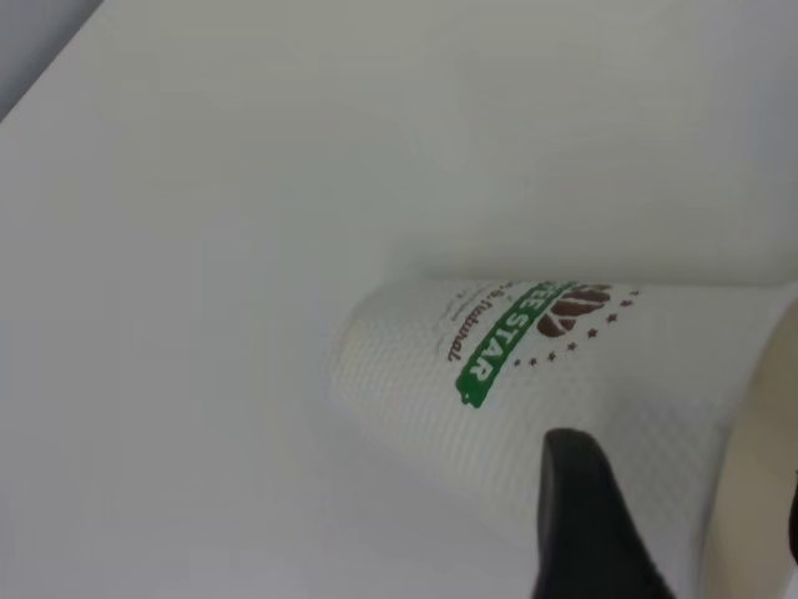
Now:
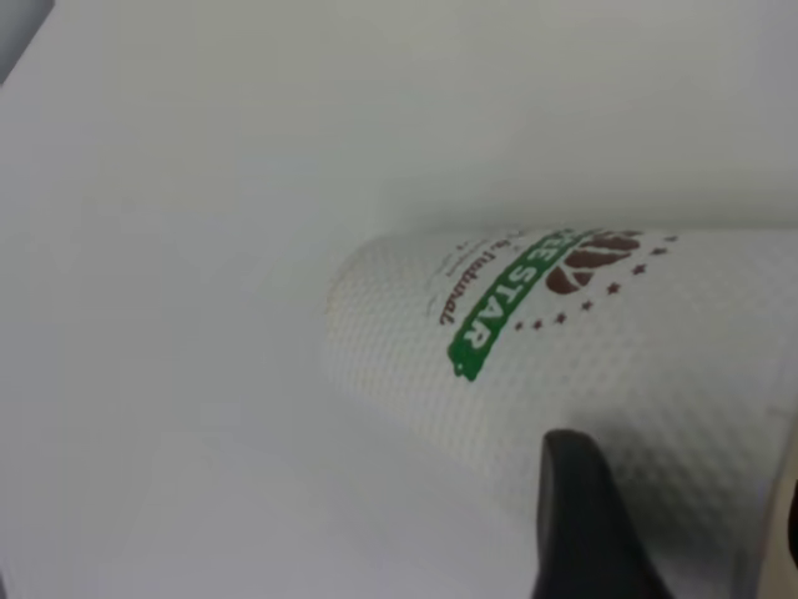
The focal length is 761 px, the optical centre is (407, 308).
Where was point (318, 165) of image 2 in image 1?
[316, 215]
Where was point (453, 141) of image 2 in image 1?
[442, 198]
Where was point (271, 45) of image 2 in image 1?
[272, 108]
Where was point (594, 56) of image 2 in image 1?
[565, 133]
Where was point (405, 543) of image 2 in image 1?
[396, 555]
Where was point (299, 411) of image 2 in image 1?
[294, 437]
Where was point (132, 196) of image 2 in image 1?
[129, 238]
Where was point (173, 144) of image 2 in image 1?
[173, 192]
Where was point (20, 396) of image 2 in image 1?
[0, 429]
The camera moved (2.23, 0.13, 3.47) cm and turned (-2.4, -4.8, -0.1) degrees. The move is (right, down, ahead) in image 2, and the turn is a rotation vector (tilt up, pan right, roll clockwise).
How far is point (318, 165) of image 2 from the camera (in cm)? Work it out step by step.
Same point in image 1: (316, 215)
Lens distortion: small
Corrected for the turn = (316, 215) rotated by (2.4, 4.8, 0.1) degrees = (380, 183)
Shift in x = 380 - 318 = 62 px
Pixels from centre = 380 - 407 = -27 px
Depth = (focal length · move right - pixels from centre · move ahead) / shift = (761 · 2.23 - (-27) · 3.47) / 62 = (1697.03 - (-93.69)) / 62 = 1790.72 / 62 = 28.9 cm
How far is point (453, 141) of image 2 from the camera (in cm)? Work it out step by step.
Same point in image 1: (442, 198)
Lens distortion: small
Corrected for the turn = (442, 198) rotated by (2.4, 4.8, 0.1) degrees = (507, 164)
Shift in x = 507 - 453 = 54 px
Pixels from centre = 507 - 407 = 100 px
Depth = (focal length · move right - pixels from centre · move ahead) / shift = (761 · 2.23 - 100 · 3.47) / 54 = (1697.03 - 347) / 54 = 1350.03 / 54 = 25.0 cm
